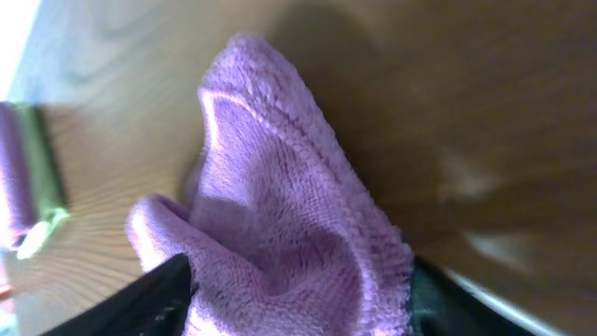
I need to move sideways to line up with the purple cloth at 17,215, and the move is 29.5 cm left.
The gripper's remaining advance to be level with the purple cloth at 17,215 is 19.2 cm.
